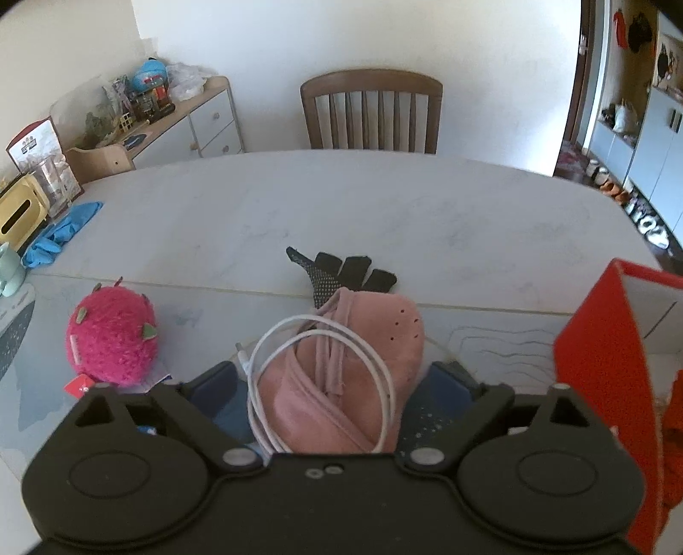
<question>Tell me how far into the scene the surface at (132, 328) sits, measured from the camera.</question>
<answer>Measured from the camera, the surface at (132, 328) is 227 millimetres away.</answer>
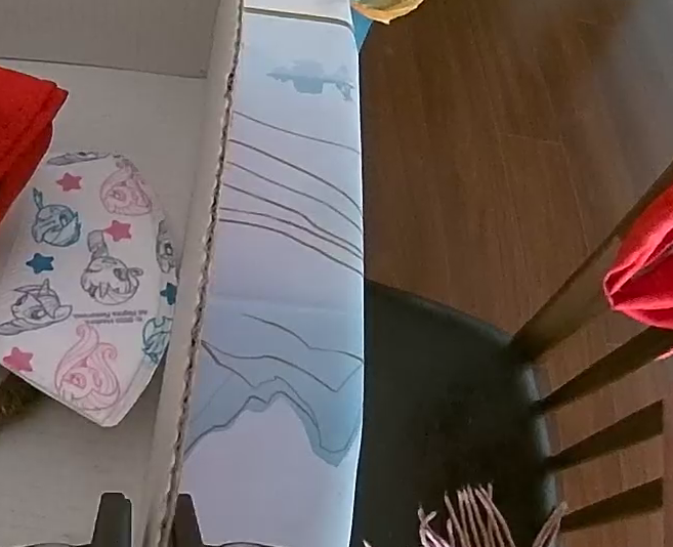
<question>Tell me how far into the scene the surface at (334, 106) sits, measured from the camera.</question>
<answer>Measured from the camera, the surface at (334, 106) is 314 millimetres away.</answer>
